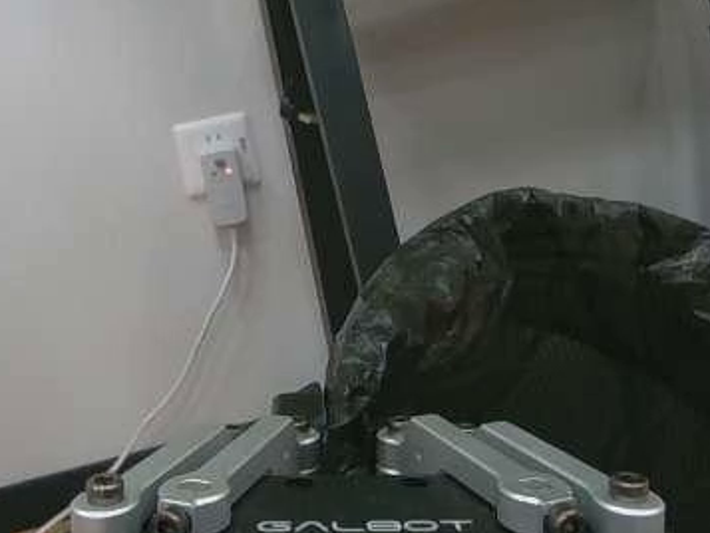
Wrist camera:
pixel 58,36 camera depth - 81.8 cm
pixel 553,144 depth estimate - 99.0 cm
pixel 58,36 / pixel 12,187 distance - 17.4 cm
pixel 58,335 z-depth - 89.0 cm
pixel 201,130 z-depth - 87.2 cm
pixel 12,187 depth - 84.1 cm
